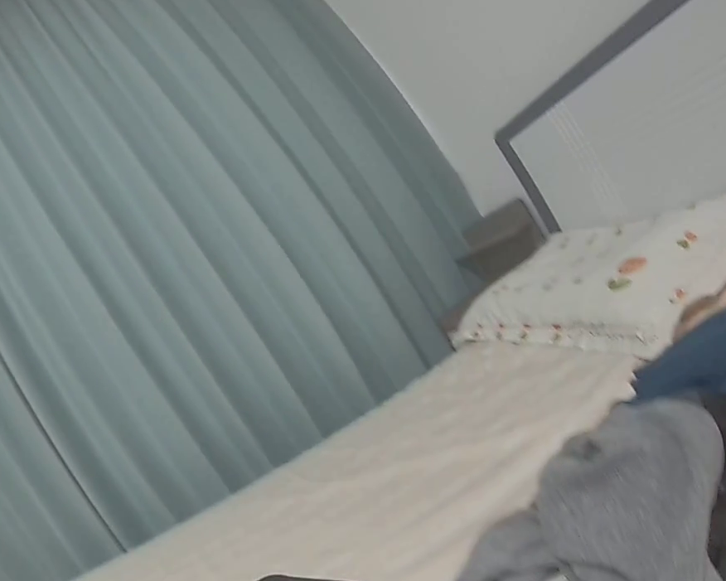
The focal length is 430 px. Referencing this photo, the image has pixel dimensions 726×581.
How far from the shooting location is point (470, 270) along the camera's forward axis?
1.619 m

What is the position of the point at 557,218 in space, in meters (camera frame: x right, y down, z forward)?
(0.567, -0.216, 1.266)

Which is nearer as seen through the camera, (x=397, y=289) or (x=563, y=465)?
(x=563, y=465)

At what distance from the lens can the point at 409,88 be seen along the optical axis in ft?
5.088

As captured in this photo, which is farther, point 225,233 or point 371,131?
point 371,131

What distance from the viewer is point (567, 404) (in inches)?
23.53

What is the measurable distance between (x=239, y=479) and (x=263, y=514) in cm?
53.5

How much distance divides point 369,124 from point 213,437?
1.225 meters

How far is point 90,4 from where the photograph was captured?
4.427 feet

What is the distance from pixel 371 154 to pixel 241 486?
122.7 cm

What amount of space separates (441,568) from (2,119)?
72.82 inches

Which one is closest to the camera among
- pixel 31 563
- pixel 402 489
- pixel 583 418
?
pixel 583 418

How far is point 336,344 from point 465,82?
907mm

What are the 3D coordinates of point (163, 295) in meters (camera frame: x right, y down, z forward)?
(-0.623, 0.002, 1.267)

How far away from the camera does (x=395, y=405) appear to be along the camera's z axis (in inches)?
40.49

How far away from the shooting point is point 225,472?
1234mm

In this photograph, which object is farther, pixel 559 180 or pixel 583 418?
pixel 559 180

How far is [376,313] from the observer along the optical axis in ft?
4.759

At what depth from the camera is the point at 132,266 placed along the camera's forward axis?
1.250 meters

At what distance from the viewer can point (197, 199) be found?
1.342 m

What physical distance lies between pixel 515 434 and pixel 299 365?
868 millimetres

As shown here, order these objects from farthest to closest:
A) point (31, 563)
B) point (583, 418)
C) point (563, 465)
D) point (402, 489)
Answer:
point (31, 563)
point (402, 489)
point (583, 418)
point (563, 465)

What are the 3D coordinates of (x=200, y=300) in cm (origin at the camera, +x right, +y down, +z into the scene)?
(-50.6, 2.3, 129.7)
